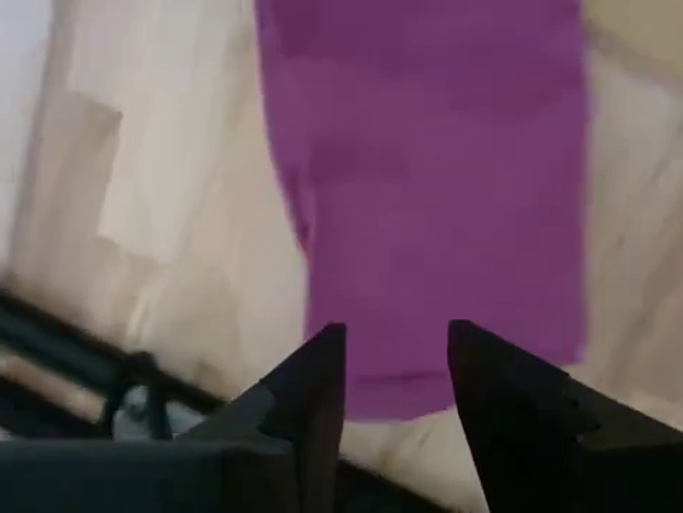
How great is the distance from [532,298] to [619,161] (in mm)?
62

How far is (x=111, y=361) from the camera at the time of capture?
0.253 m

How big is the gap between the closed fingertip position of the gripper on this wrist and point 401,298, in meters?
0.087

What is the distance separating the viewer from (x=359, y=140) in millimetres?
188

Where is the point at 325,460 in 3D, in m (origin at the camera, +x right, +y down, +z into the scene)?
(-0.003, 0.034, 0.076)

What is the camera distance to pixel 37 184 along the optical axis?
0.822 feet

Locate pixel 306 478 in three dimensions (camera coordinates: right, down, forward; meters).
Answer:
(-0.005, 0.030, 0.062)

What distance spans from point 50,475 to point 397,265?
0.165 metres

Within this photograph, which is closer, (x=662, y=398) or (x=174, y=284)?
(x=662, y=398)

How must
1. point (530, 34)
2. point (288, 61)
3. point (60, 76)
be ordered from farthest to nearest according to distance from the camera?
point (60, 76) > point (288, 61) > point (530, 34)

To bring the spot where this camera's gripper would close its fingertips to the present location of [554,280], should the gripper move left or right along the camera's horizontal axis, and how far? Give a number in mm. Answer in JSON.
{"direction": "right", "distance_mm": 70}

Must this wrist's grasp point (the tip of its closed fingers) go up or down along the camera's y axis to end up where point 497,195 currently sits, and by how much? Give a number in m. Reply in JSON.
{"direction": "up", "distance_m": 0.044}

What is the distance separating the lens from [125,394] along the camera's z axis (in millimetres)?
242

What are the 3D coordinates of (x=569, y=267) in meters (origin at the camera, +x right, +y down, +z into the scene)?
(0.091, 0.004, 0.179)

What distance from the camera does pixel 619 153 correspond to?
17.2 centimetres

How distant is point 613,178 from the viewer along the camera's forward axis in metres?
0.175

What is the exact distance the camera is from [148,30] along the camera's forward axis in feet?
0.703

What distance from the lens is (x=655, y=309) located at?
0.181m

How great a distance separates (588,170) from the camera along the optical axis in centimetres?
17.5

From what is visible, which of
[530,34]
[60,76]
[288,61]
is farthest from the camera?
[60,76]

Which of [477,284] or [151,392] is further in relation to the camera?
[151,392]

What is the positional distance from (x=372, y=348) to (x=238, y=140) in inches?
4.41

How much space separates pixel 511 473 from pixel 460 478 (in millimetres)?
169

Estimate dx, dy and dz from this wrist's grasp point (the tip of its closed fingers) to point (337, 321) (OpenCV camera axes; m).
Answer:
(-0.016, 0.008, 0.096)

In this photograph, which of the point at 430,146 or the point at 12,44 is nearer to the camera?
the point at 430,146

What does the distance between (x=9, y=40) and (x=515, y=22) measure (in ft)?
0.790

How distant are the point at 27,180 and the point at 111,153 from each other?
0.057 m
